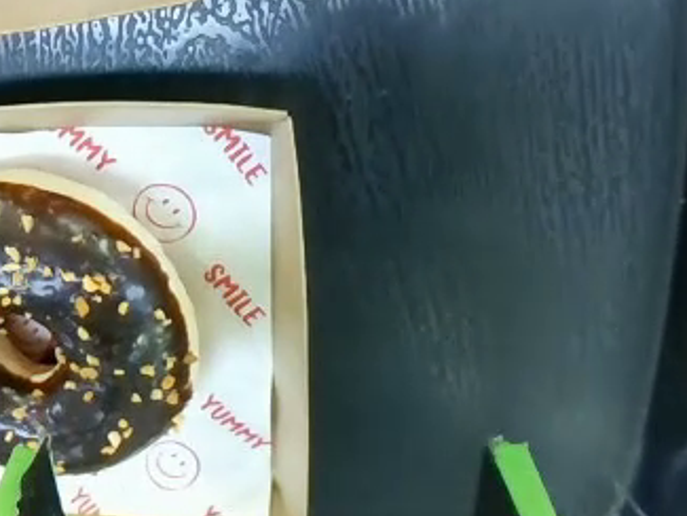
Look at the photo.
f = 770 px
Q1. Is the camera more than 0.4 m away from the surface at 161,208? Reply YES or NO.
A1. NO

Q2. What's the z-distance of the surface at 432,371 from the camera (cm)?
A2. 23.4 cm

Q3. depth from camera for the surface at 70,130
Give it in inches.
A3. 6.8 in

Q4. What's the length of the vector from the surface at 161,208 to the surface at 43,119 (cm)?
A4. 3.6 cm

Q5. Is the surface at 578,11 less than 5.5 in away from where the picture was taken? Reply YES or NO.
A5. NO

